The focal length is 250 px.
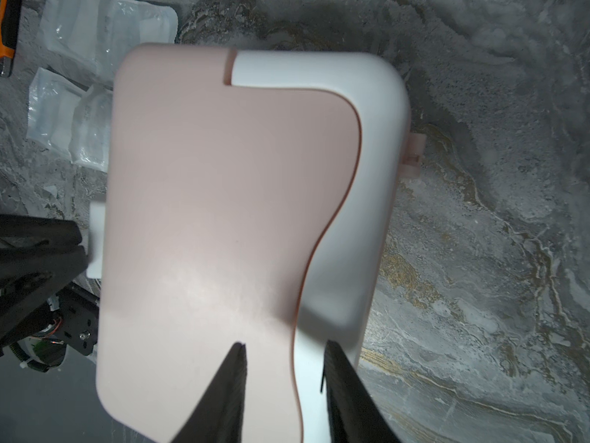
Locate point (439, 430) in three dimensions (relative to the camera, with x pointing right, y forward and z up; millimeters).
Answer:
(145, 257, -196)

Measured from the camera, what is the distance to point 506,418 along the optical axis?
242mm

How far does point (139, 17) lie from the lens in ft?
0.938

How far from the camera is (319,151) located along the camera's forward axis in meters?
0.105

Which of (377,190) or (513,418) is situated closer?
(377,190)

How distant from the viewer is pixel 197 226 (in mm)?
122

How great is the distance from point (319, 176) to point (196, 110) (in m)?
0.065

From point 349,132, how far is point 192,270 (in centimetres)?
9.7

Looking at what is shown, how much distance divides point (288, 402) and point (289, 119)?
127 millimetres

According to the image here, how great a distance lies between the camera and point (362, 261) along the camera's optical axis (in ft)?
0.360

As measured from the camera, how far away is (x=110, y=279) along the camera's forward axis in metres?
0.144

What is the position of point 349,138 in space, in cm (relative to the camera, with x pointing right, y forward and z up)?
(2.2, 10.2, 3.2)

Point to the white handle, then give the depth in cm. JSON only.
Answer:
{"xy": [373, 154], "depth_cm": 10.1}

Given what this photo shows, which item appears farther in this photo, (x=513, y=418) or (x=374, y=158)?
(x=513, y=418)

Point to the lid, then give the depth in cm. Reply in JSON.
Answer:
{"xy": [213, 192], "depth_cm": 11.7}

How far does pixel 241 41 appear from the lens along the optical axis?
0.264 meters

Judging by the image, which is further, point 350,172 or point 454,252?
point 454,252

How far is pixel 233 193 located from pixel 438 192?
203 mm

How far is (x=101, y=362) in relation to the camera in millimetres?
154
